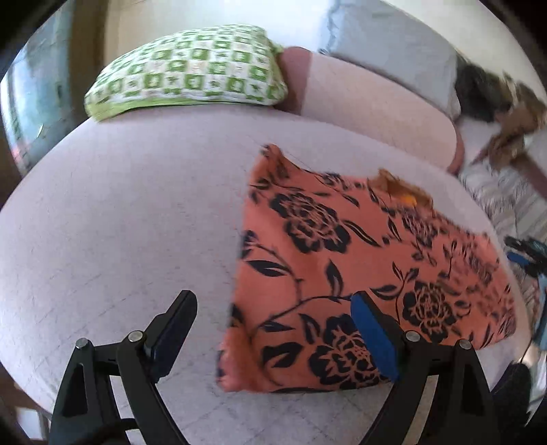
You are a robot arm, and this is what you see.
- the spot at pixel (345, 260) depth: 17.1 cm
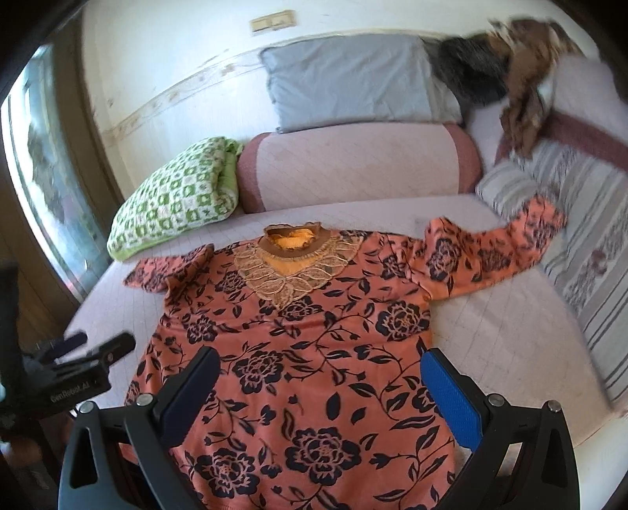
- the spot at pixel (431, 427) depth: 20.5 cm
